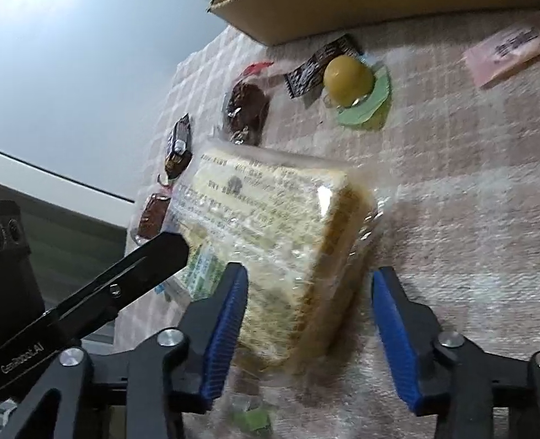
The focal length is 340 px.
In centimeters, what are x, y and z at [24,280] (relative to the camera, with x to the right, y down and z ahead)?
(-16.5, 4.4, 18.2)

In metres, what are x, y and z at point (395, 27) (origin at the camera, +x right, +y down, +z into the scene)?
(0.069, -0.107, 0.158)

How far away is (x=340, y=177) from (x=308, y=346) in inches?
2.64

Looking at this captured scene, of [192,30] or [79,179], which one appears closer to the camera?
[79,179]

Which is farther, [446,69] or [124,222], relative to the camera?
[124,222]

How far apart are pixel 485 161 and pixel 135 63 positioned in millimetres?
530

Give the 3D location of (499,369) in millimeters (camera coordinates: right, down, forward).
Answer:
(55, 39, 64)

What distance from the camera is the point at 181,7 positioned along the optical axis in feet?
1.714

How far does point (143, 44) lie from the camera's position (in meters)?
0.484

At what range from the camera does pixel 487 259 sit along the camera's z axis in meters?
0.098

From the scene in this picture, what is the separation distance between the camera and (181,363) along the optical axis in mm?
77

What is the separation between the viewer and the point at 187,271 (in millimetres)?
175

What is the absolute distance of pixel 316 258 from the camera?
116 millimetres

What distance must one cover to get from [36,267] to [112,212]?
205mm

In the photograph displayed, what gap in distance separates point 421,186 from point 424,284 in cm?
4.0

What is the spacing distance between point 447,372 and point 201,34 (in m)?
0.637

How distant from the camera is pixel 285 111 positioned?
0.221 metres

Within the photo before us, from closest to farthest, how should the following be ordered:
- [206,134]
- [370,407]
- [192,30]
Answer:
[370,407], [206,134], [192,30]

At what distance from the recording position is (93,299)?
13.0 cm

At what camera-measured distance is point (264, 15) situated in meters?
0.201

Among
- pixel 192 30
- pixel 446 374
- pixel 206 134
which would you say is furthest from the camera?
pixel 192 30

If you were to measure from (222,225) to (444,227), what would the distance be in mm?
96

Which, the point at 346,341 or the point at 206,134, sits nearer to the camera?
the point at 346,341
